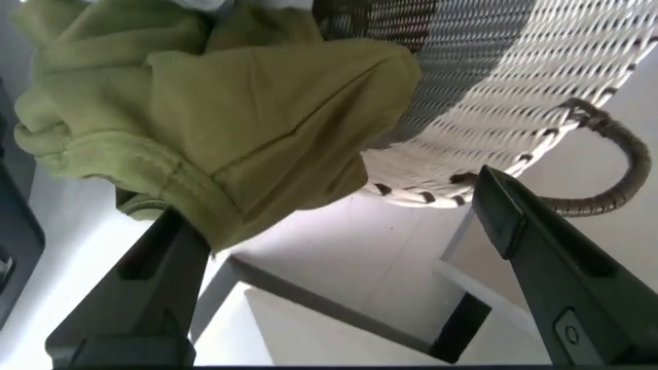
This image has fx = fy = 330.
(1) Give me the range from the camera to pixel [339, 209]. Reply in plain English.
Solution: Pixel [339, 209] has a depth from the camera of 75.2cm.
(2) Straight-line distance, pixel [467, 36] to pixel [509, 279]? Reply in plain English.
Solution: The actual distance between pixel [467, 36] and pixel [509, 279] is close to 62.2cm.
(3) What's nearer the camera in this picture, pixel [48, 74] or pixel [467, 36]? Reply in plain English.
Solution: From the camera's viewpoint, the closer of pixel [48, 74] and pixel [467, 36] is pixel [48, 74].
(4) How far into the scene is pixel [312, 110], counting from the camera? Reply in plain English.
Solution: The estimated depth of pixel [312, 110] from the camera is 11.6cm.
